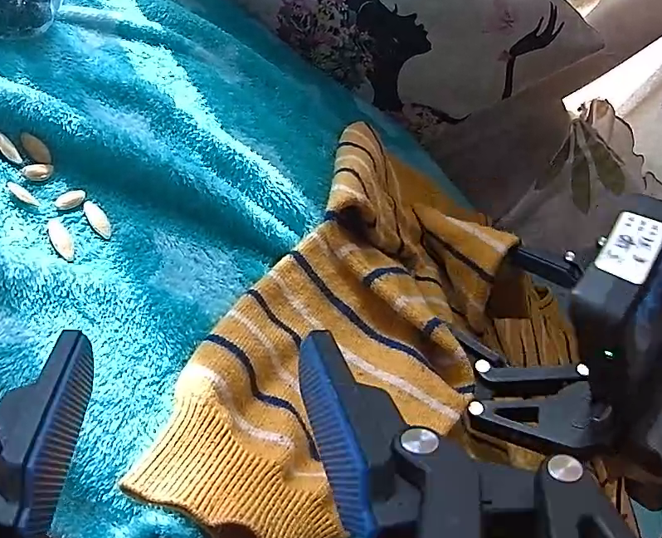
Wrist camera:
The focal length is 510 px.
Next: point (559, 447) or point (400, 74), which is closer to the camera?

point (559, 447)

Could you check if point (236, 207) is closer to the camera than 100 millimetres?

no

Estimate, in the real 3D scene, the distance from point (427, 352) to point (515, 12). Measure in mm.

344

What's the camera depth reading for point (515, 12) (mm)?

422

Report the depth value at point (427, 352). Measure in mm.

269

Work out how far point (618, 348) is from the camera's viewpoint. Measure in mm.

218

